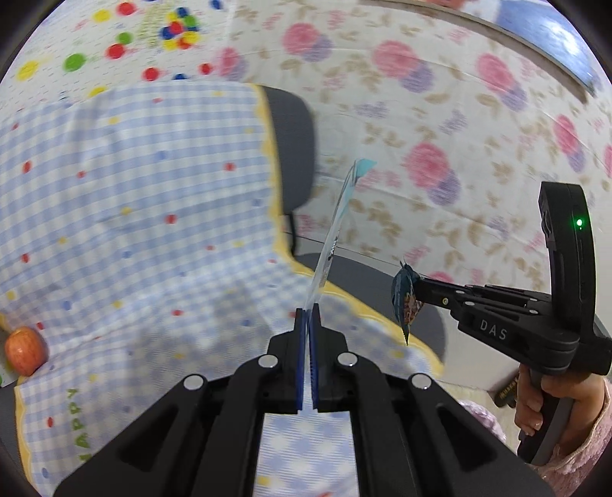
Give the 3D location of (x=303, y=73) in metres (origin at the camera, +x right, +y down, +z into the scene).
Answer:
(-0.005, -0.470, 0.468)

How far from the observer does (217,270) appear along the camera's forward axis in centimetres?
39.5

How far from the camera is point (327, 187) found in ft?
1.922

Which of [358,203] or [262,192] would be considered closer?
[262,192]

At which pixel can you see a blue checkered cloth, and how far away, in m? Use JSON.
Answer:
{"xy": [134, 210], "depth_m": 0.262}

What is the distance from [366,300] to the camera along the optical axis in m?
0.372

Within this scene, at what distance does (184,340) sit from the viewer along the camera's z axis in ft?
0.834

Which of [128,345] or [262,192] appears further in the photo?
[262,192]

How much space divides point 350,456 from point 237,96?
534 mm

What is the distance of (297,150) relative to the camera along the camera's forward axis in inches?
17.21

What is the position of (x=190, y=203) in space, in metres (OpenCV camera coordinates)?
(-0.176, -0.084, 0.324)

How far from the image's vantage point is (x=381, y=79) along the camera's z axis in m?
0.411

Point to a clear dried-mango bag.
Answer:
(337, 226)

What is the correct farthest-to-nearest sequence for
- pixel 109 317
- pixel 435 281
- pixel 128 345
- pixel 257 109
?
pixel 257 109, pixel 109 317, pixel 128 345, pixel 435 281

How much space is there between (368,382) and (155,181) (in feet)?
1.135

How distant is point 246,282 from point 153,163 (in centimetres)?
24.8

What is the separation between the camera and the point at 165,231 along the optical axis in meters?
0.309

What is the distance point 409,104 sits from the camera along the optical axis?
41.5 centimetres

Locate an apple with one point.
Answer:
(24, 350)

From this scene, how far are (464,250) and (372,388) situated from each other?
0.589m
